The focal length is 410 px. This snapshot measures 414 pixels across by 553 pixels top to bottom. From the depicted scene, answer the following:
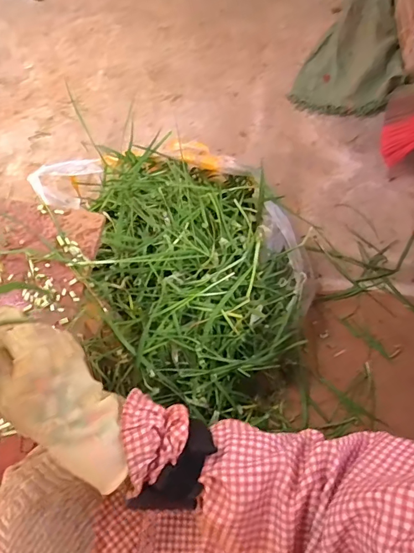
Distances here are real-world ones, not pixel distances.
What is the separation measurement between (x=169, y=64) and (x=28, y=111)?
1.628 feet

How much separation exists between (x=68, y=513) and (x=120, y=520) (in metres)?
0.050

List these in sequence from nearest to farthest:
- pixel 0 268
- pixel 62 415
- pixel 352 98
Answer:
1. pixel 62 415
2. pixel 0 268
3. pixel 352 98

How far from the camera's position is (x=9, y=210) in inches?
27.64

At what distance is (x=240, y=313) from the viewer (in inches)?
30.69

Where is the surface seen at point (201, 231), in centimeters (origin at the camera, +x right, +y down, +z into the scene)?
(-1.1, -9.0, 83.5)

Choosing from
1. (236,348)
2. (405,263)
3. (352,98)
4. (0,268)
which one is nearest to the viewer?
(0,268)

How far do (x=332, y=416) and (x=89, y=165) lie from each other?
785 millimetres

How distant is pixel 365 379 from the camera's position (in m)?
0.913

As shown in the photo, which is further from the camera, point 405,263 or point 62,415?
point 405,263

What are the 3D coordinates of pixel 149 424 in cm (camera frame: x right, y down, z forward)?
(-4.4, 11.4, 32.0)

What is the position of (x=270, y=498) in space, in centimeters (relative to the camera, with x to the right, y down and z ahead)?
(5.0, 17.2, 32.1)

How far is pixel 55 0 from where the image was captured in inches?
62.99

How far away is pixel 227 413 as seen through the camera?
0.831 meters

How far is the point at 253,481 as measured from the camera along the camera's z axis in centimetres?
31.2

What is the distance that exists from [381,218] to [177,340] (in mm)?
710

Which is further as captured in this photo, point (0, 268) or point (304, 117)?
point (304, 117)

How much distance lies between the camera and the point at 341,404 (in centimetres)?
90.1

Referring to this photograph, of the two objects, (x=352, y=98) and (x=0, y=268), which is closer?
(x=0, y=268)

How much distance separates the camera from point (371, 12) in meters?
1.565

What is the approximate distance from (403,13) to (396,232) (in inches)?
32.68

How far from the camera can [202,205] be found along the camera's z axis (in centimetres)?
84.6

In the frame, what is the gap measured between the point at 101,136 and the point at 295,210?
624 mm
